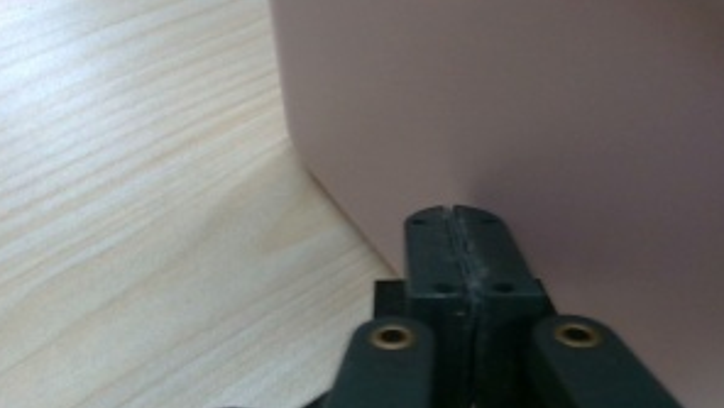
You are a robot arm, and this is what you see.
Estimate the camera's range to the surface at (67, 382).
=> 14.7 centimeters
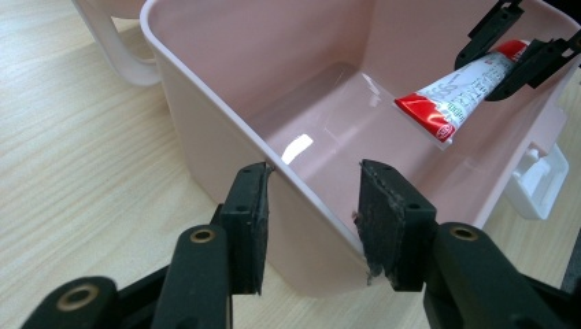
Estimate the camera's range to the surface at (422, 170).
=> 26.6 centimeters
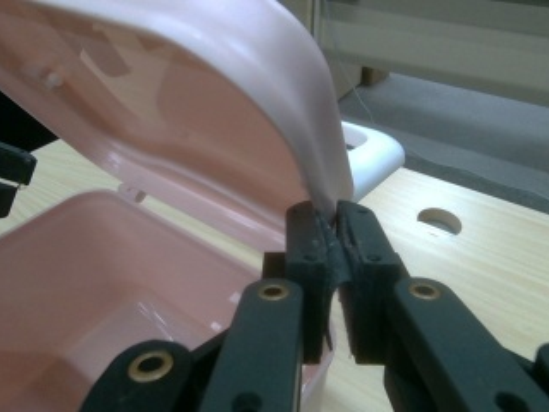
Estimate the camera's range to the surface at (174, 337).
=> 31.7 centimeters
